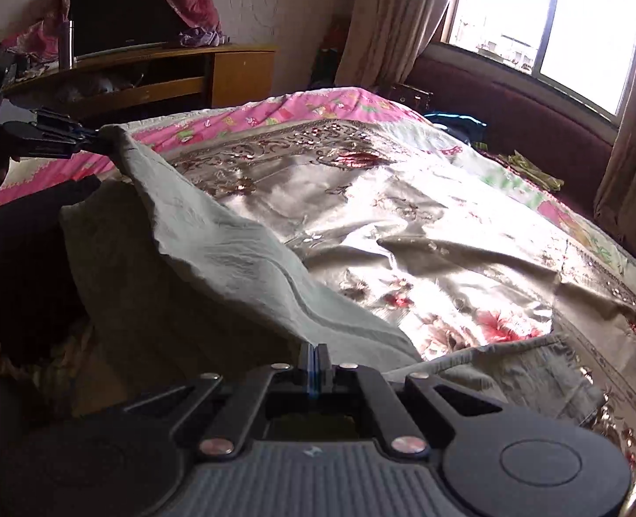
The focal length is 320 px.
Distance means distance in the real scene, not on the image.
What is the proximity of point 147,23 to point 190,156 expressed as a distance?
1118 millimetres

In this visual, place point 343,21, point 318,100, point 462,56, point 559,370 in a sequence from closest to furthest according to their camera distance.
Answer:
point 559,370 < point 318,100 < point 462,56 < point 343,21

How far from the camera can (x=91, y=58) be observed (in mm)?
891

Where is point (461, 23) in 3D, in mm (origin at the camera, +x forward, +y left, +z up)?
(1733, -1038, 1706)

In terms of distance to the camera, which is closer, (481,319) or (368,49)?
(481,319)

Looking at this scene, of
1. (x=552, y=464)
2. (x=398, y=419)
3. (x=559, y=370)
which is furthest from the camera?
(x=559, y=370)

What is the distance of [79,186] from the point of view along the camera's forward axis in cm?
37.1

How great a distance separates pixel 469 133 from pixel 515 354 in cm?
152.6

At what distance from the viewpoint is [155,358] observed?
0.703 ft

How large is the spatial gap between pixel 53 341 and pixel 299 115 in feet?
2.750

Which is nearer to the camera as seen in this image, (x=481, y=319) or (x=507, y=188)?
(x=481, y=319)

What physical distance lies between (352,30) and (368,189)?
1.945 meters

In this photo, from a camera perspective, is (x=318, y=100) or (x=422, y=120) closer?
(x=318, y=100)

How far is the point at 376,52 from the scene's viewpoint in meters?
1.838

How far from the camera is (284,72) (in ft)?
6.600

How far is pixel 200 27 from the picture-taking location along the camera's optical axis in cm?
117.2

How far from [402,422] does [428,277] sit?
38.0cm

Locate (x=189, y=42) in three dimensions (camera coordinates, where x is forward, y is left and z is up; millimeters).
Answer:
(1042, 514, 889)

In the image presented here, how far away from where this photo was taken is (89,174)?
1.582 feet

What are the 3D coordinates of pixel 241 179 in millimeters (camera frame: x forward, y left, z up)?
(515, 124, 129)

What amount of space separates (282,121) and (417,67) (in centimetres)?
154.9

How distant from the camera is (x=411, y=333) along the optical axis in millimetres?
337

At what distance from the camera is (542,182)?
4.468ft
